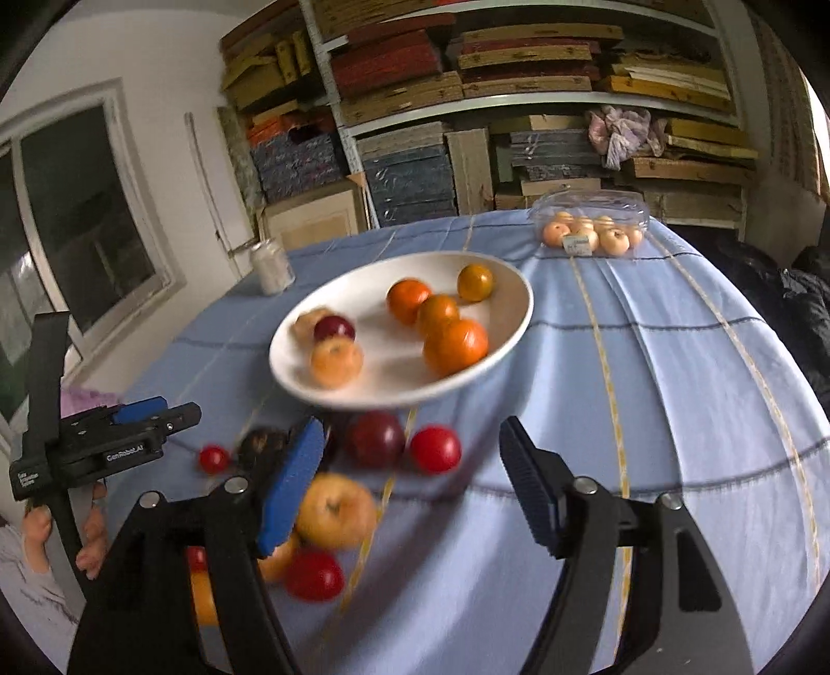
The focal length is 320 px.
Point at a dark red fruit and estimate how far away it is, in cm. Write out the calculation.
Position in the image: (376, 441)
Endpoints: (346, 439), (405, 439)
Apparent size = 405 - 346 = 59 px
Actual size ~ 3.7 cm
Depth = focal length * actual size / apparent size = 320 * 3.7 / 59 = 20.1 cm
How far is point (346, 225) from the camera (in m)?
1.393
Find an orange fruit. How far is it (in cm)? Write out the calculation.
Position in the image: (473, 280)
Endpoints: (457, 282), (493, 282)
Apparent size = 493 - 457 = 36 px
Actual size ~ 3.9 cm
Depth = focal length * actual size / apparent size = 320 * 3.9 / 36 = 34.7 cm
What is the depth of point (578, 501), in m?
0.065
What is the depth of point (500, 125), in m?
1.124
